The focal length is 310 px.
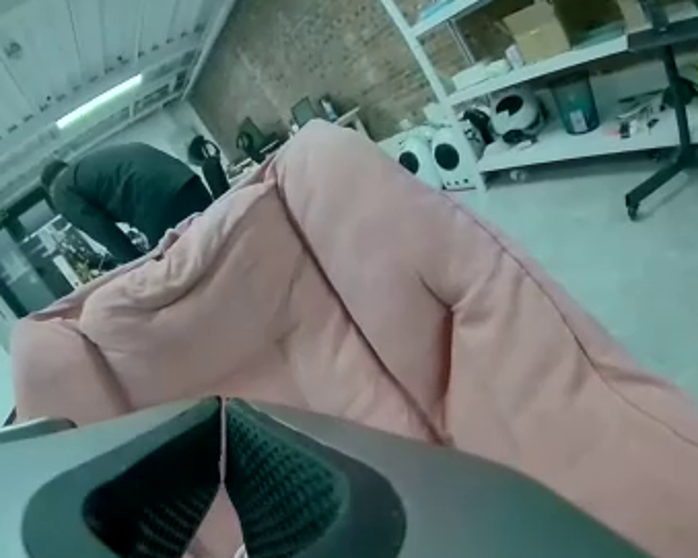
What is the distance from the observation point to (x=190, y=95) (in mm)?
4200

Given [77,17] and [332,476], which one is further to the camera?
[77,17]

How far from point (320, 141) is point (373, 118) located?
2.611 meters

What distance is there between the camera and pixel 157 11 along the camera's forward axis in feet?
7.318

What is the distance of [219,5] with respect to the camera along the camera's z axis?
263.8cm

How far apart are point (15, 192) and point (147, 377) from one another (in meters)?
5.148

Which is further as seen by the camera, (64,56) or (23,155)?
(23,155)

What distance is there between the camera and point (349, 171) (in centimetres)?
39.0

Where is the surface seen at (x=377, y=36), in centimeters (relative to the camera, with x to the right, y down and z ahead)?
(35.6, -183.4, 213.3)

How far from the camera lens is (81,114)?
94.02 inches

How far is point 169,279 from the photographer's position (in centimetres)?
37.4

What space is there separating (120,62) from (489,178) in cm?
412.8

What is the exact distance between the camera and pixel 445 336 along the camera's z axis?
36.1 centimetres

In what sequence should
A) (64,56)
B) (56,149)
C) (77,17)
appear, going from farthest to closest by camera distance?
(56,149), (64,56), (77,17)

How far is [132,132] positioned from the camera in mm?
3620

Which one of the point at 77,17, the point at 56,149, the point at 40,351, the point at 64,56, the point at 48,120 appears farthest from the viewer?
the point at 56,149

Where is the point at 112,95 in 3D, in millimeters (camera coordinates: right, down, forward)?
(-2630, -2232, 2595)

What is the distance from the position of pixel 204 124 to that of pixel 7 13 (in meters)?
3.624

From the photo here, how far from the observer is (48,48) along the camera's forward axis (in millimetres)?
1472

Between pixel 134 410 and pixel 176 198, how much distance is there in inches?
33.22

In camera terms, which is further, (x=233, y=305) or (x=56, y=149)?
(x=56, y=149)

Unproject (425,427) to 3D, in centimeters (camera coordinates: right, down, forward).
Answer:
(10.2, 18.1, 39.6)

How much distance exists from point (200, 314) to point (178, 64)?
16.219 feet
